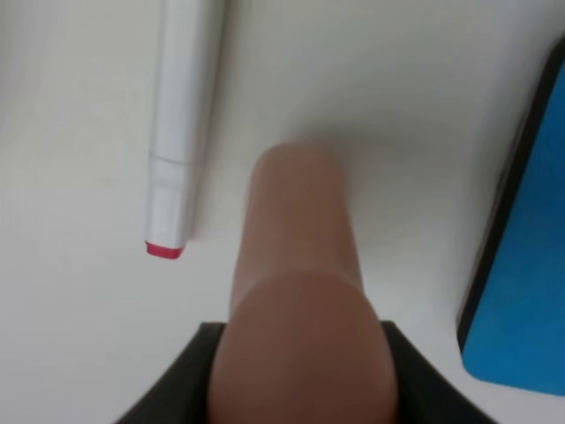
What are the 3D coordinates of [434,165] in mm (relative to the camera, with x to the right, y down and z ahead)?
(46, -15, 162)

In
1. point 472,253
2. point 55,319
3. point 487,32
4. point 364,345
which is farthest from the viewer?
point 55,319

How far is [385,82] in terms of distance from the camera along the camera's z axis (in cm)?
15.3

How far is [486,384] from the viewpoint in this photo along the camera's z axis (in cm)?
19.4

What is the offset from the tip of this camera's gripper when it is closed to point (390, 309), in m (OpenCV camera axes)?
(0.033, 0.002, 0.067)

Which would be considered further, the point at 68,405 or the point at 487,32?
the point at 68,405

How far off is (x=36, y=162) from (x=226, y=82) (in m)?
0.07

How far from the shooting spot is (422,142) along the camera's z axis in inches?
6.28

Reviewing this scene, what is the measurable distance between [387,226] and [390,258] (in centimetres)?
1.2

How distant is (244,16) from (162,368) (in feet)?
0.46

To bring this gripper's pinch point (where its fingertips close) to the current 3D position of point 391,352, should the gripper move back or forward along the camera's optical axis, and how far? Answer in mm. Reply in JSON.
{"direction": "back", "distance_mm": 21}

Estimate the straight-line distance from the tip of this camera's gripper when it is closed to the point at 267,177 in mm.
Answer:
44

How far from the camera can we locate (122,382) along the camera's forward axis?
222mm

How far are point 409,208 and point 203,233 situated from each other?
0.07m

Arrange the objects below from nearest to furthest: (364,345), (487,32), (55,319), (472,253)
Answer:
(364,345) < (487,32) < (472,253) < (55,319)

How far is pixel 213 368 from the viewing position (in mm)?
89

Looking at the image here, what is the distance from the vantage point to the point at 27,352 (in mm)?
223

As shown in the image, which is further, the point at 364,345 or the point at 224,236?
the point at 224,236

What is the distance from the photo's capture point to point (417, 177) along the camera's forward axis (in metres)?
0.16

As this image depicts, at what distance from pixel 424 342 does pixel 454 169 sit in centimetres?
6.6

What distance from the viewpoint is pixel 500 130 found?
0.507ft

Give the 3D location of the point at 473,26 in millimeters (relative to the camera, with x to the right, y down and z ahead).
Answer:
(51, -50, 144)

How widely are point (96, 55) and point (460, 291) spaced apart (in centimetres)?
13.9

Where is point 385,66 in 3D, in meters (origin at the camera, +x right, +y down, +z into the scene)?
(0.029, -0.042, 0.152)

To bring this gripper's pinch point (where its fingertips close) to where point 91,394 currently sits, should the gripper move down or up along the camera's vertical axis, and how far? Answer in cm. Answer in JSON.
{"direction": "down", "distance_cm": 4.5}

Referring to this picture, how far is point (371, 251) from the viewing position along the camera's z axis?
178mm
